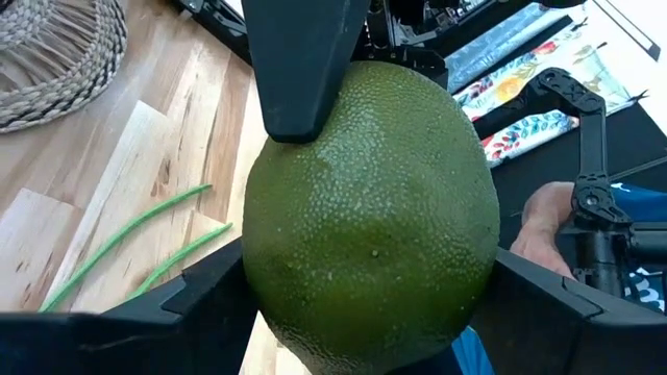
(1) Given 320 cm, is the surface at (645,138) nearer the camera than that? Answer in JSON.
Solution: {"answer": true}
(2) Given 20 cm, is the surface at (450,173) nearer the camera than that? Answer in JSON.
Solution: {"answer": true}
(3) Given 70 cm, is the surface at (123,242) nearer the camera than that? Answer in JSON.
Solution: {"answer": true}
